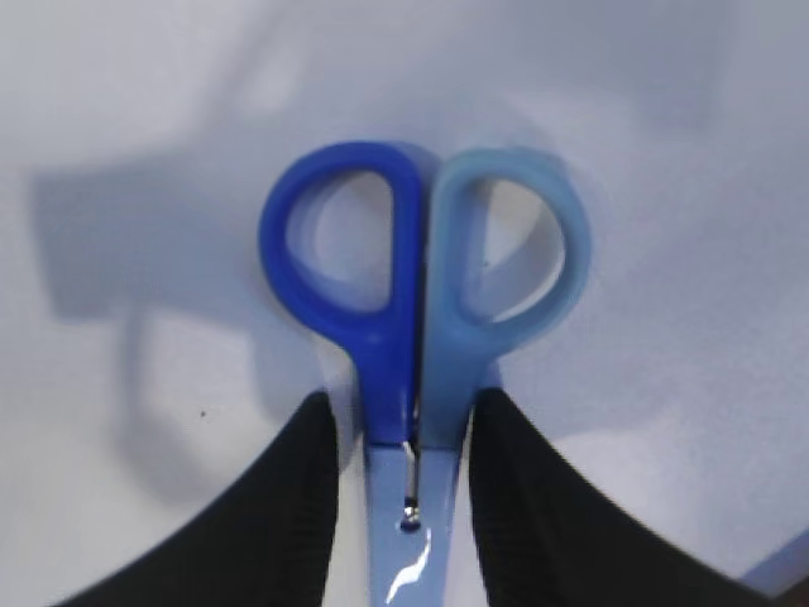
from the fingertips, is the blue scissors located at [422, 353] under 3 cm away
yep

